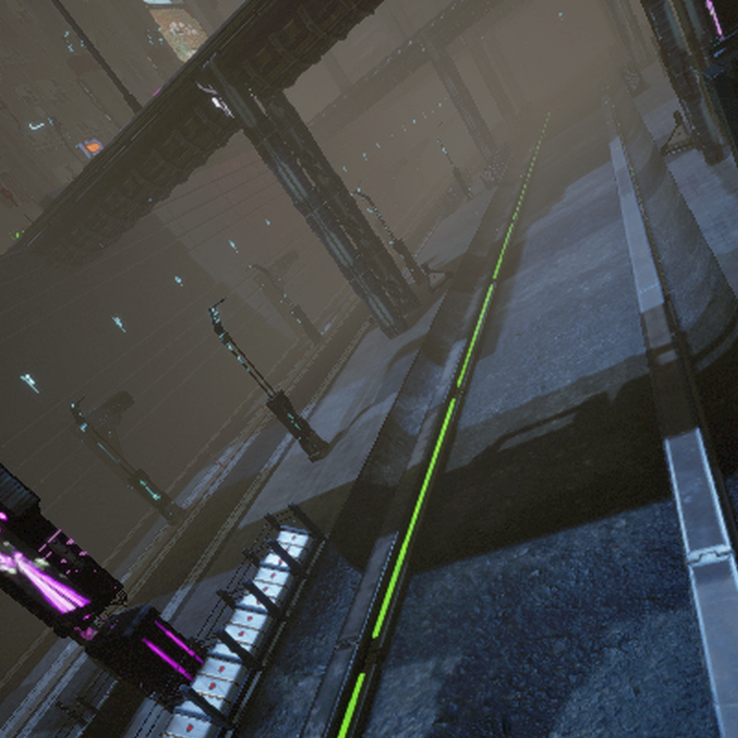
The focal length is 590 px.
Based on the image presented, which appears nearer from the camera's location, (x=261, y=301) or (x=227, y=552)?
(x=227, y=552)

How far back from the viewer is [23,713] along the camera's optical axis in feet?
55.0

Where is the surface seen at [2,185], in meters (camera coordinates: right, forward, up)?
(-23.05, 41.91, 11.23)

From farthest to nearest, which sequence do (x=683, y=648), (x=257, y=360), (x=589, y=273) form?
1. (x=257, y=360)
2. (x=589, y=273)
3. (x=683, y=648)

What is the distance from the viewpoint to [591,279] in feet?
68.8

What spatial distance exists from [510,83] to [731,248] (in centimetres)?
7836

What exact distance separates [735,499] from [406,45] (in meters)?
52.2

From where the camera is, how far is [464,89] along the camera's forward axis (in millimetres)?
55526

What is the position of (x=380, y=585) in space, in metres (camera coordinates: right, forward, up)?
(0.28, 11.79, -4.54)

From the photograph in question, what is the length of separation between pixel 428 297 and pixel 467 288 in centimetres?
189

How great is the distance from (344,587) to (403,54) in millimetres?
50487

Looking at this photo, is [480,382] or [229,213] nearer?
[480,382]

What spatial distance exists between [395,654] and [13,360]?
73.6ft

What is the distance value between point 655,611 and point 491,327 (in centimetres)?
1596

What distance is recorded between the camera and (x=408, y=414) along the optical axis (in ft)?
63.2

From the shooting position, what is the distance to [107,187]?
26.5 meters

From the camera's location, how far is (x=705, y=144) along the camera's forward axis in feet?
63.9

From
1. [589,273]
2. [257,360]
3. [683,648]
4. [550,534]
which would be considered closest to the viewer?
[683,648]

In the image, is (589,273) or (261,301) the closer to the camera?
(589,273)

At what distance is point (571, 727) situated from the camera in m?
7.35

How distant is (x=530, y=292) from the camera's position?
78.2 ft

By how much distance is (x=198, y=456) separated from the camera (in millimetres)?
30569

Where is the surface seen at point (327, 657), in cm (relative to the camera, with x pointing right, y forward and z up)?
(-83, 1155, -596)
